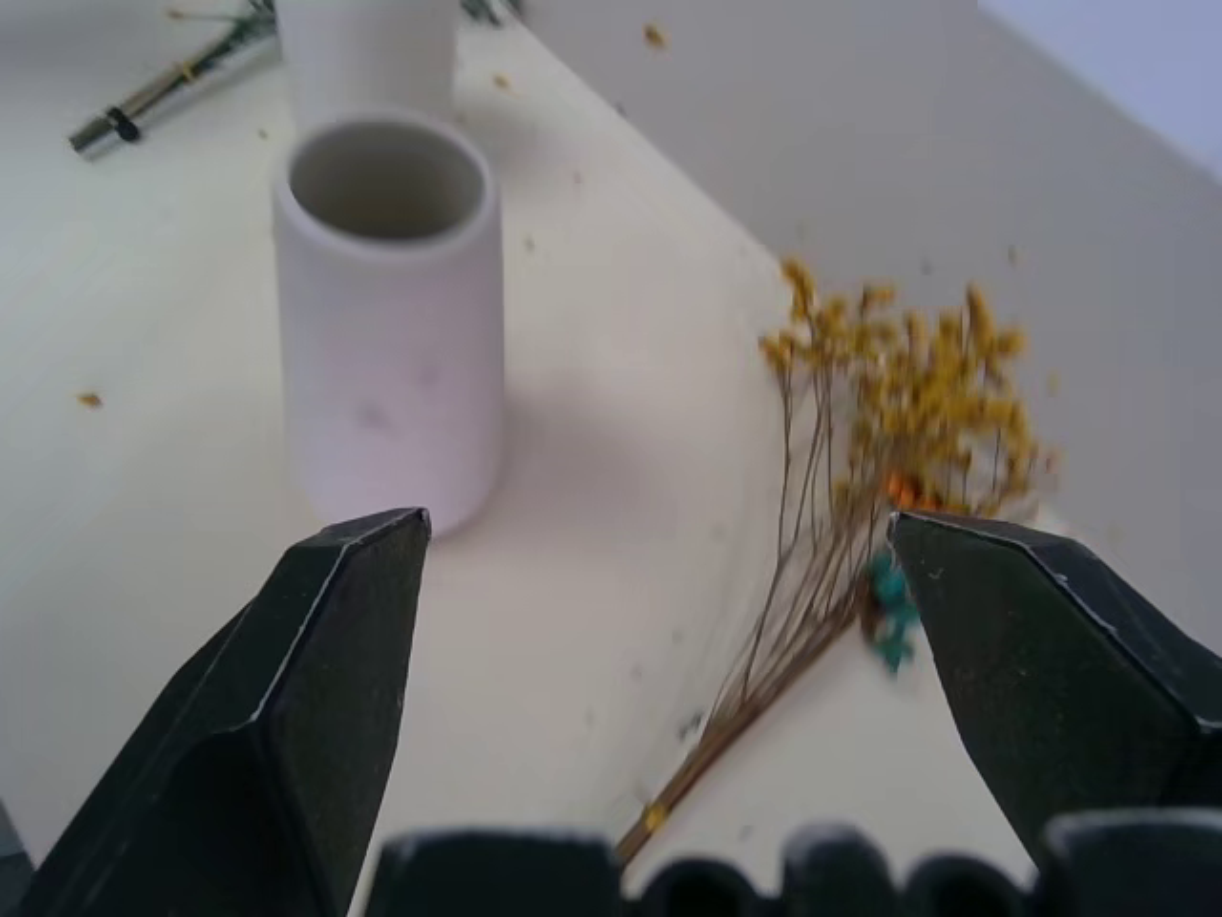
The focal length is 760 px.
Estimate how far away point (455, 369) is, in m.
0.217
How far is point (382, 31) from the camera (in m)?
0.309
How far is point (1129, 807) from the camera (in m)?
0.063
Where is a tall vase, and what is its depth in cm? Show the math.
Pixel: (358, 56)
Endpoints: (287, 64), (453, 64)
Size in the image = 453 − 287 = 166 px
True size ≈ 7.4 cm
Depth = focal length × true size ÷ size in the image = 760 × 7.4 ÷ 166 = 33.9 cm
